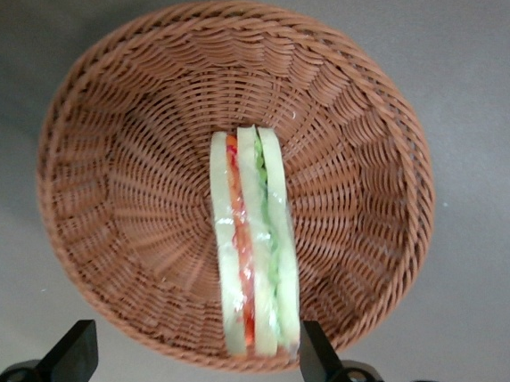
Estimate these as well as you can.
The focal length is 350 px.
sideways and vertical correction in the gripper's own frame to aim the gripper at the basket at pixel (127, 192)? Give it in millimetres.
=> Aligning the claw with the basket at pixel (127, 192) in the gripper's own frame takes 75 millimetres left and 47 millimetres up.
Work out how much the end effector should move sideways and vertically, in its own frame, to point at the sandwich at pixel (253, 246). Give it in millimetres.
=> It's 29 millimetres right and 23 millimetres up in the gripper's frame.
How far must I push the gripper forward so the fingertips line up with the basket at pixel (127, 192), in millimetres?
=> The basket at pixel (127, 192): 151 millimetres.
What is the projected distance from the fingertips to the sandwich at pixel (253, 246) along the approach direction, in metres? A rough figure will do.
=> About 0.06 metres along the axis.
